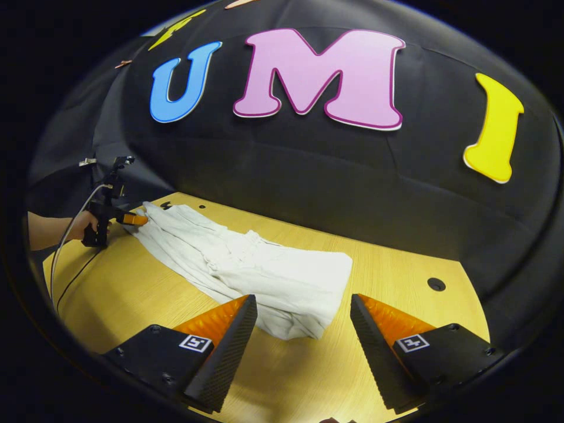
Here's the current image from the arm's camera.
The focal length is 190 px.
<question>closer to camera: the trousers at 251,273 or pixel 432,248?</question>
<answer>the trousers at 251,273</answer>
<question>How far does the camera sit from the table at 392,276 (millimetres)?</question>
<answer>352 millimetres</answer>
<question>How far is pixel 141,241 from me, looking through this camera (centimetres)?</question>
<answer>43.1 centimetres</answer>
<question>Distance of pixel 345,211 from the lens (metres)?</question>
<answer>0.447 metres</answer>
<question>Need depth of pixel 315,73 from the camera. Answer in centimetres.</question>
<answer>27.7 centimetres</answer>
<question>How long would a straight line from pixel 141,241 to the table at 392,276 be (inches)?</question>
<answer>26.5 inches</answer>
